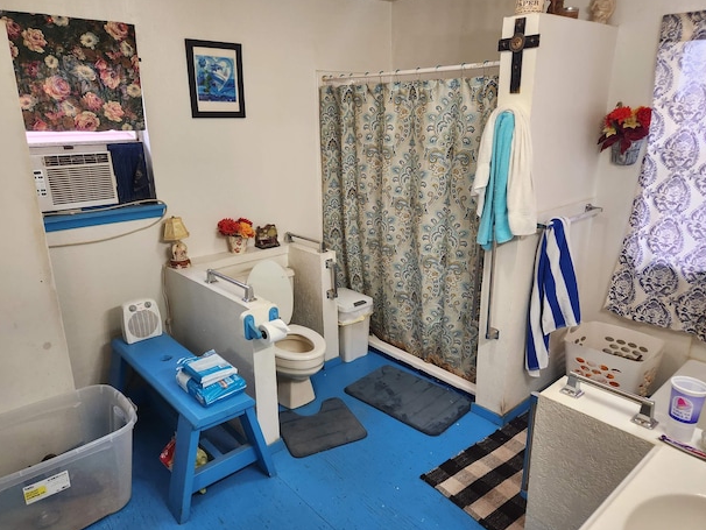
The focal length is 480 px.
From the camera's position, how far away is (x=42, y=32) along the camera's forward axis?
2111mm

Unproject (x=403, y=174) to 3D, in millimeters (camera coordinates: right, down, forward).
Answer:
(297, -535, 2822)

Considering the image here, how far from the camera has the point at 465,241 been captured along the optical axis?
2617 millimetres

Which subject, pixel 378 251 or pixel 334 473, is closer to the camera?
pixel 334 473

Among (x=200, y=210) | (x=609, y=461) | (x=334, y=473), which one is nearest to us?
(x=609, y=461)

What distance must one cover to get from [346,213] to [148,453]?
1.82 meters

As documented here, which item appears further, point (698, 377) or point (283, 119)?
point (283, 119)

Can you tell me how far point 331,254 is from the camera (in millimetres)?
2942

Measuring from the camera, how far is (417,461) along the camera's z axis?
2274 mm

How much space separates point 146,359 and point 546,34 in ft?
7.61

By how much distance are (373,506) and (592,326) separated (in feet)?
5.51

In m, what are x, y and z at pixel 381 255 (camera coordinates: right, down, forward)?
(0.18, -0.06, 3.12)

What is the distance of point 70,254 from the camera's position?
2.36m

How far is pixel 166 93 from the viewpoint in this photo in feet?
8.25

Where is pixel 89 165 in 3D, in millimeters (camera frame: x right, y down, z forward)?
(-1299, -487, 2336)

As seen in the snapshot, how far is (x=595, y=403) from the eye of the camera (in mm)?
1398

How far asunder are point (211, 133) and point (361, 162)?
0.92 m

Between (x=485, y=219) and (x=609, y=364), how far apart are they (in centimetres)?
102

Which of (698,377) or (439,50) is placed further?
(439,50)

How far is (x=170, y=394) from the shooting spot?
79.0 inches

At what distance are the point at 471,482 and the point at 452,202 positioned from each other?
140cm

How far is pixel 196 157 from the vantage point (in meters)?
2.68

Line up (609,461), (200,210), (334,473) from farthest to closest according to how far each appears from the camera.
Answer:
(200,210) → (334,473) → (609,461)
